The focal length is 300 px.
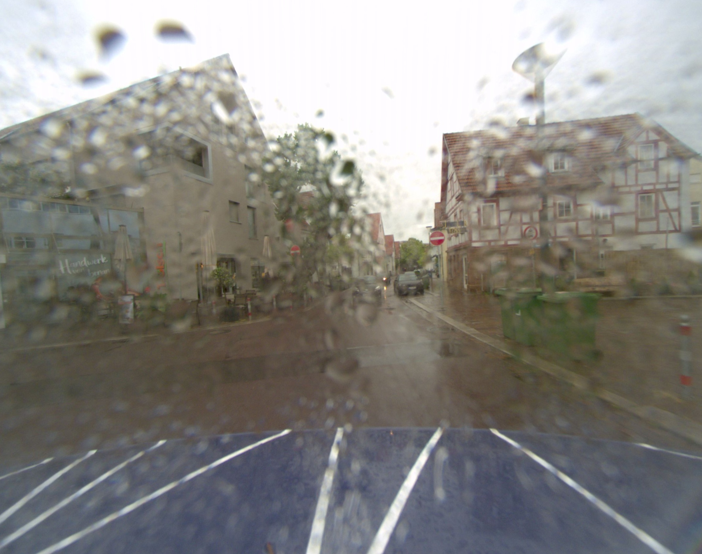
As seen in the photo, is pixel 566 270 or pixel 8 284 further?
pixel 566 270

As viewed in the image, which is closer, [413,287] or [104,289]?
[104,289]

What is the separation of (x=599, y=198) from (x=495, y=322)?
1425 centimetres

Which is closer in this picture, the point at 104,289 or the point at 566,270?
the point at 104,289

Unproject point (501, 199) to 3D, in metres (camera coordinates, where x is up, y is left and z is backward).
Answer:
(4.21, -8.17, -16.54)

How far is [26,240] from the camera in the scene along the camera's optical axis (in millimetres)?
11898

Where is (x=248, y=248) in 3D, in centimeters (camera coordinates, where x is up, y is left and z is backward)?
(195, 725, -2063)

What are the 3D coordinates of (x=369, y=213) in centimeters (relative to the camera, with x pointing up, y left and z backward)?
(1462, -396, -6851)

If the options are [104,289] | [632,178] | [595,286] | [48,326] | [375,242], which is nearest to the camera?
[595,286]

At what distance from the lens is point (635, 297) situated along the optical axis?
36.6ft

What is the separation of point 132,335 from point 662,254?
879 inches

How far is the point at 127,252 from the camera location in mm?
13049

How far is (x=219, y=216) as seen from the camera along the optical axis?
18073mm

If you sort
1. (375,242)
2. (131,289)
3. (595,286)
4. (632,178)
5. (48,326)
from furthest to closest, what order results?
1. (375,242)
2. (632,178)
3. (131,289)
4. (48,326)
5. (595,286)

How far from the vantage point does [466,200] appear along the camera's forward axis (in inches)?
678

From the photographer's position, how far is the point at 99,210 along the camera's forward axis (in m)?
14.0

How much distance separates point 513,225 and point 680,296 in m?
7.22

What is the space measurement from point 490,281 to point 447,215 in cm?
860

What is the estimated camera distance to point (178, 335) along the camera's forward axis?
8696 millimetres

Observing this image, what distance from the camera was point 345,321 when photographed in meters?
10.1

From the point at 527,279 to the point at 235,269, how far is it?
17.9m

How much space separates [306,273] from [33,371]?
12.4 metres

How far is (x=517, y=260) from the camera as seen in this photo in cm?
1657
